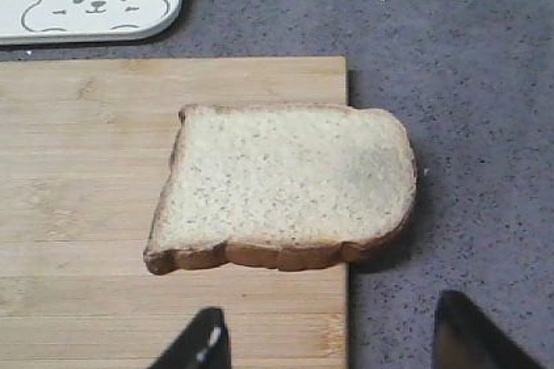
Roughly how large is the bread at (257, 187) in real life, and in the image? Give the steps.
Real span ≈ 13.6 cm
Edge pixels: (163, 189), (415, 186)
Apparent span = √((415 - 163)² + (189 - 186)²) = 252 px
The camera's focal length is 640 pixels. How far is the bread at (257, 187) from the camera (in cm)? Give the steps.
Depth = focal length × real span / apparent span = 640 × 13.6 / 252 = 34.5 cm
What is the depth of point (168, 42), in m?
0.489
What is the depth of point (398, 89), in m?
0.443
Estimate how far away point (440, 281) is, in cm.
34.2
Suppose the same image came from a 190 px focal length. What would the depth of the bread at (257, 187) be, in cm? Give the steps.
Depth = focal length × real span / apparent span = 190 × 13.6 / 252 = 10.3 cm
